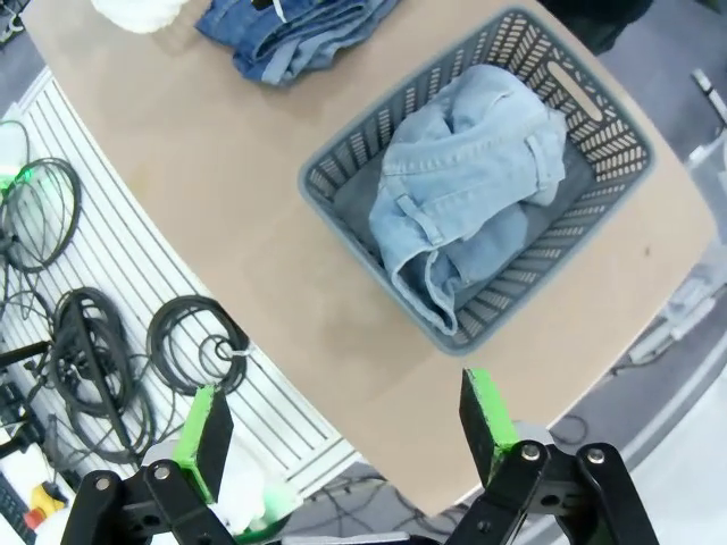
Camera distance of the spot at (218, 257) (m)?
0.49
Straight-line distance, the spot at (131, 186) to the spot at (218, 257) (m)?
0.17
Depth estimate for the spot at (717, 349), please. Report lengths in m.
1.30
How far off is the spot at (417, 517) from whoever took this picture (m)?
1.40
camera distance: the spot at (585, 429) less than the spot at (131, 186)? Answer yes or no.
No.
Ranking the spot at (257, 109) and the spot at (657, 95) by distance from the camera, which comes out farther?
spot at (657, 95)
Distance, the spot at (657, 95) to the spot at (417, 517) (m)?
1.95
